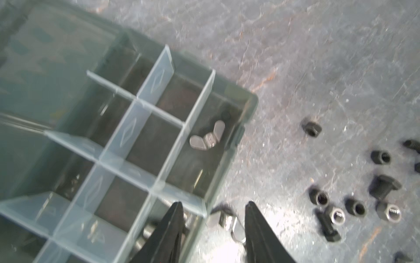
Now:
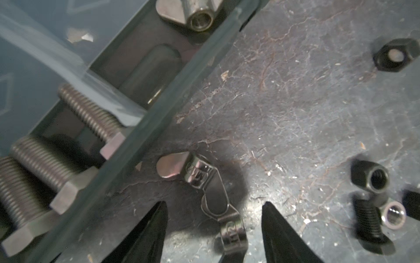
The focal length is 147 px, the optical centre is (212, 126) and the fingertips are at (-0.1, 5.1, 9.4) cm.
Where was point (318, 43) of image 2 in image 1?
[272, 132]
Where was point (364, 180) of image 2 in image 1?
[315, 201]
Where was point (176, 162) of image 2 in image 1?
[216, 219]
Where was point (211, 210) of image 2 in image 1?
[238, 239]
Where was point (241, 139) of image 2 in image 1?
[244, 195]
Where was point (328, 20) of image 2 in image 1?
[274, 118]
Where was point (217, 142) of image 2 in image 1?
[232, 200]
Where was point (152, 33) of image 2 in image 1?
[189, 154]
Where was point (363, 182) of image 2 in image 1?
[315, 202]
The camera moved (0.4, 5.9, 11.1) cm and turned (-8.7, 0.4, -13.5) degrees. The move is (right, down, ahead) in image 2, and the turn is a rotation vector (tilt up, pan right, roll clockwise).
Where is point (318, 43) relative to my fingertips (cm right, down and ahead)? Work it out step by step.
In image 1: (272, 132)
Lens distortion: small, but non-square pixels can throw off triangulation
Estimated depth ≈ 12.2 cm
Right of the camera ≈ 8.8 cm
Down from the camera ≈ -6.4 cm
Offset = (right, down, depth) - fingertips = (8.8, -6.4, 12.2) - (-0.1, 5.1, 9.4) = (8.9, -11.5, 2.8) cm
Between the fingers? no
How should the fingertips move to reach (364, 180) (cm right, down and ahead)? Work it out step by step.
In image 1: (315, 201)
Lens distortion: small
Without the rotation = (315, 201) rotated by (8.7, -0.4, 13.5) degrees = (290, 194)
Parallax in x = 290 - 364 = -74 px
Pixels from centre = 290 - 212 = 78 px
Depth = (focal length * move right - pixels from centre * move ahead) / parallax = (147 * 0.4 - 78 * 11.1) / (-74) = (58.8 - 865.8) / (-74) = -807 / (-74) = 10.9 cm
Right of the camera ≈ 11.3 cm
Down from the camera ≈ 3.7 cm
Offset = (right, down, depth) - fingertips = (11.3, 3.7, 10.9) - (-0.1, 5.1, 9.4) = (11.4, -1.4, 1.5) cm
Between the fingers? no
